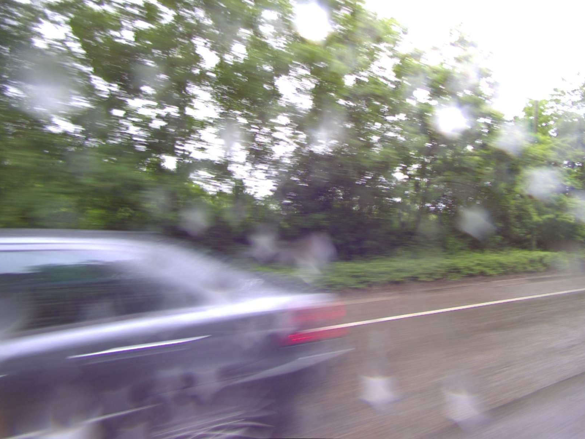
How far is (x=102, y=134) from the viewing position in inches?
271

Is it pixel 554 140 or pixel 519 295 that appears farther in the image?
pixel 554 140

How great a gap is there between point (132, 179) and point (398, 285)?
562 cm

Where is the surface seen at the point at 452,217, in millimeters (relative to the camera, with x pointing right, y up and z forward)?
(5468, 65, 12222)

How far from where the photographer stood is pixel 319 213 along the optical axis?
797 centimetres

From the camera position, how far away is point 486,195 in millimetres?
11477

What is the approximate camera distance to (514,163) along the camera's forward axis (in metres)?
9.10

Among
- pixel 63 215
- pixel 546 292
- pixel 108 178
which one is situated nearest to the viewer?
pixel 108 178

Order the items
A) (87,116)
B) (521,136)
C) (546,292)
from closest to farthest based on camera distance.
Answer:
(87,116) → (546,292) → (521,136)

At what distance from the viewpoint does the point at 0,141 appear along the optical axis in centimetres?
578

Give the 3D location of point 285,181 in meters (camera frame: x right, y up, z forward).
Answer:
(-0.16, 0.79, 7.78)

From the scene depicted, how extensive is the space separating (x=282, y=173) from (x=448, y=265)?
4.66 metres

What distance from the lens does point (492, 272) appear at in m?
9.58

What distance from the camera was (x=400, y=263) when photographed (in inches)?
319

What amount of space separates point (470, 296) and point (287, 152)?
707cm

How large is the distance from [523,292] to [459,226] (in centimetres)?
467

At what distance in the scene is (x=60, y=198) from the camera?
5435 mm

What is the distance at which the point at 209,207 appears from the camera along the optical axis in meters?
6.64

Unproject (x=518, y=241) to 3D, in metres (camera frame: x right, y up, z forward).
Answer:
(8.14, -0.78, 12.77)

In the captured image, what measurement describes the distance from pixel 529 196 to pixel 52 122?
13989 mm

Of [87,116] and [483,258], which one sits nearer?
[87,116]

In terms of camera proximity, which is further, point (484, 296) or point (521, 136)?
point (521, 136)

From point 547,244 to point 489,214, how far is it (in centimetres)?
407
